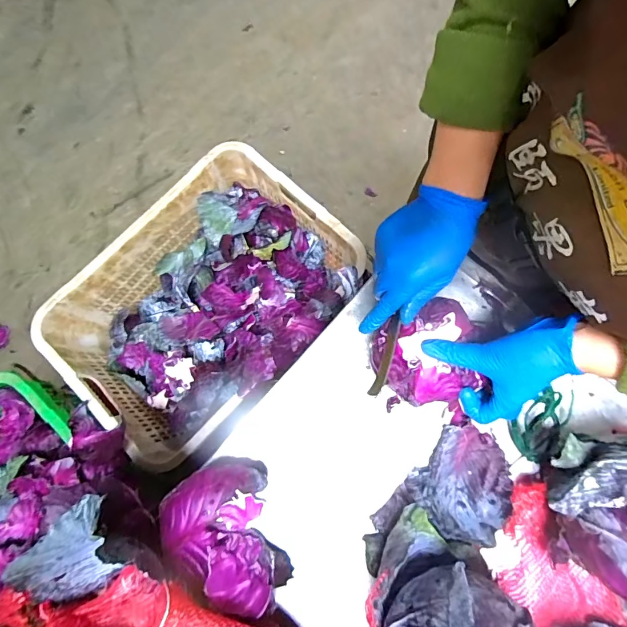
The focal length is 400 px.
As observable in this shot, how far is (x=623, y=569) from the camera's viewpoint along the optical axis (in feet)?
1.201

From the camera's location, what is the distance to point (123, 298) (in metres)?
0.951

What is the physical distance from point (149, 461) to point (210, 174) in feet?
1.964

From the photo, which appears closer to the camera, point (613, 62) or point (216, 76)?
point (613, 62)

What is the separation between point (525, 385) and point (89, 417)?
28.54 inches

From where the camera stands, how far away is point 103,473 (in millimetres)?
685

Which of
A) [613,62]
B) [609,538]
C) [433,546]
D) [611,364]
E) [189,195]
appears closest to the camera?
[613,62]

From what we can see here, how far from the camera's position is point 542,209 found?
31.7 cm

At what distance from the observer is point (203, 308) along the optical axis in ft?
2.951

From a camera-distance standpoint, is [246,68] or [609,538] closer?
[609,538]

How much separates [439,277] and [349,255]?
46.0cm

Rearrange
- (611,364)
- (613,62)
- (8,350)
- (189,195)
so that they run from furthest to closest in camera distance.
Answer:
(8,350) > (189,195) > (611,364) > (613,62)

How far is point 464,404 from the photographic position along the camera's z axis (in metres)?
0.436

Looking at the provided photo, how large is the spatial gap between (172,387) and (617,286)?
762 millimetres

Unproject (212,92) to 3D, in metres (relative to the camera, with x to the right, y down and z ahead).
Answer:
(-0.382, -0.838, 1.529)

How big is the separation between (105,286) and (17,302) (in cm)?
80.0

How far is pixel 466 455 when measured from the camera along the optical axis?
50.8 cm

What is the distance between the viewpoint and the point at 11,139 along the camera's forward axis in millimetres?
1583

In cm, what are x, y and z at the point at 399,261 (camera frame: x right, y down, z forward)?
(8.4, -5.1, 39.6)

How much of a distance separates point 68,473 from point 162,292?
0.482m

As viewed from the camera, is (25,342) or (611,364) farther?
(25,342)

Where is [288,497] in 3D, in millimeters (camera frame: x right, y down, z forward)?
(-40, 293, 645)

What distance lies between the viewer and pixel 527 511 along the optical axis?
466 millimetres
